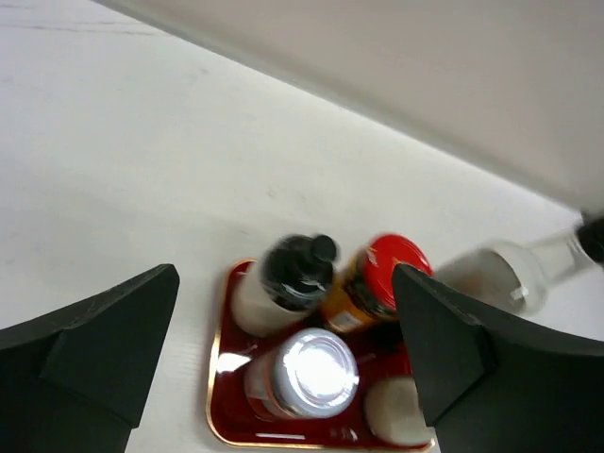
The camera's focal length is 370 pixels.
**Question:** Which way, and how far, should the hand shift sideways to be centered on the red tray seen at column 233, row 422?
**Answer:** left 4.8 centimeters

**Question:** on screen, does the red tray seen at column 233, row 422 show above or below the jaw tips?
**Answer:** below

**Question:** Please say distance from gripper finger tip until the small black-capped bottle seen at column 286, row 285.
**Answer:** approx. 12.3 centimeters

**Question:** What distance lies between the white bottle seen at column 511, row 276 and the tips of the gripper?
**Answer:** approx. 21.8 centimeters

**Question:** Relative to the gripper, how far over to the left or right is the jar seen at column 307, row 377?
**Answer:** right 1.3 centimeters

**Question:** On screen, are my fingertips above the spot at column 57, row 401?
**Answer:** yes

